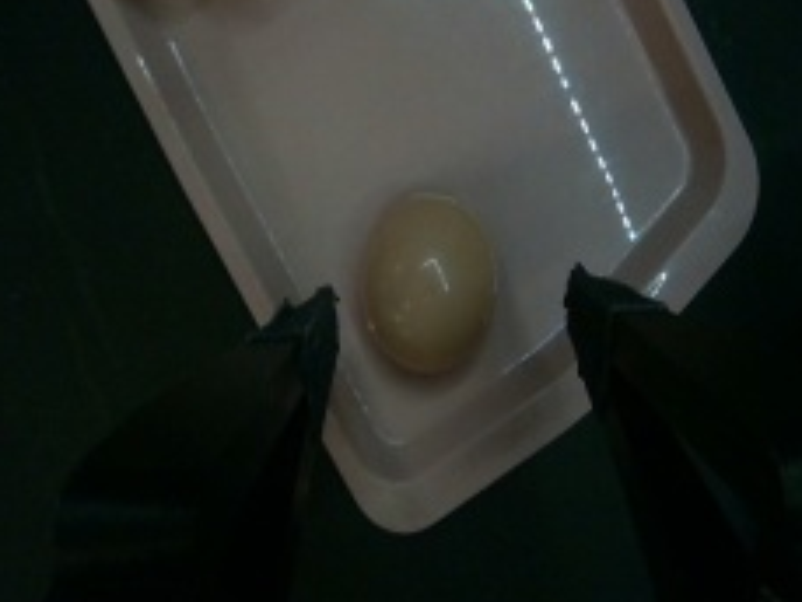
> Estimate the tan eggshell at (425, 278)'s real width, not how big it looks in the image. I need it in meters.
Somewhere near 0.039 m.
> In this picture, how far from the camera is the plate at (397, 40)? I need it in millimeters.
It's roughly 183 mm from the lens.
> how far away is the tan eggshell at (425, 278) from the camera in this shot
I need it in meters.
It's roughly 0.161 m from the lens.
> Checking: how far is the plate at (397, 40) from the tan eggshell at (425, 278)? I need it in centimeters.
I get 6.3 cm.
